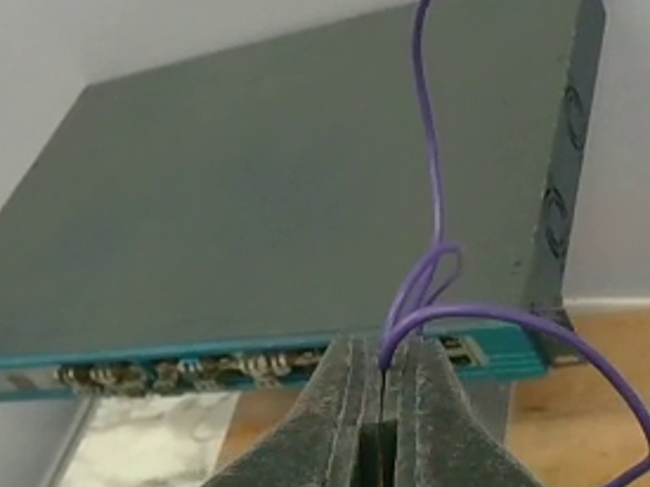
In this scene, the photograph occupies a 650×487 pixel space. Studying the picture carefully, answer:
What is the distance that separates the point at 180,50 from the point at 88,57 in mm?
88

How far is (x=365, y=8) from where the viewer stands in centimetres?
65.5

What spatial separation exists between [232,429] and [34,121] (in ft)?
1.08

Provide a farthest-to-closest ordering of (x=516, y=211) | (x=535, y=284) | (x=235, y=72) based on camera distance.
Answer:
(x=235, y=72) → (x=516, y=211) → (x=535, y=284)

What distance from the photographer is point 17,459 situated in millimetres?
971

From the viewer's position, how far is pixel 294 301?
1.592ft

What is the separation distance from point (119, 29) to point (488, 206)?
400 millimetres

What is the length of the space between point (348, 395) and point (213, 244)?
1.466ft

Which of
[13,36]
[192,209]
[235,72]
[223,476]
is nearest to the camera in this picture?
[223,476]

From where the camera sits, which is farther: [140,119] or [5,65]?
[5,65]

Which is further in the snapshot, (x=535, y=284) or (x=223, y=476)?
(x=535, y=284)

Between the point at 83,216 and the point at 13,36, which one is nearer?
the point at 83,216

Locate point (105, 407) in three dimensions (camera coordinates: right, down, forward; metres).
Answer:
(-0.222, 0.167, 0.976)

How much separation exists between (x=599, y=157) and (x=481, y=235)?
0.27 m

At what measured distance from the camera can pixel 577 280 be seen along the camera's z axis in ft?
2.59

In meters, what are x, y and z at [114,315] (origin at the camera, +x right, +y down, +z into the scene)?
(-0.121, 0.042, 0.557)

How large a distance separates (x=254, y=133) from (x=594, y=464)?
1.156 ft

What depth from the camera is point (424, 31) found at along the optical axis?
604 millimetres

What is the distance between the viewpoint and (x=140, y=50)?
75.5 cm

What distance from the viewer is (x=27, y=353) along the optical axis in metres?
0.57

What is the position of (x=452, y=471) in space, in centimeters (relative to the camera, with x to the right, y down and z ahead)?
(1.2, 2.2, 8.8)

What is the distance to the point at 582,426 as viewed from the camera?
0.71m

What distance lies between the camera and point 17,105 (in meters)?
0.85
